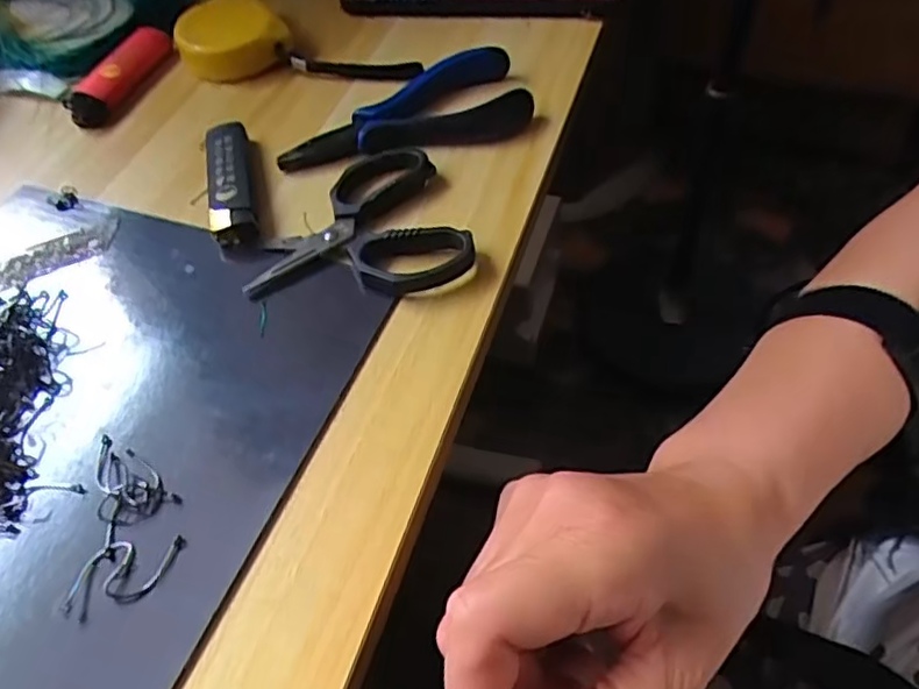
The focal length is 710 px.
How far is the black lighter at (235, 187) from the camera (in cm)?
32.0
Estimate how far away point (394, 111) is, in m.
0.334
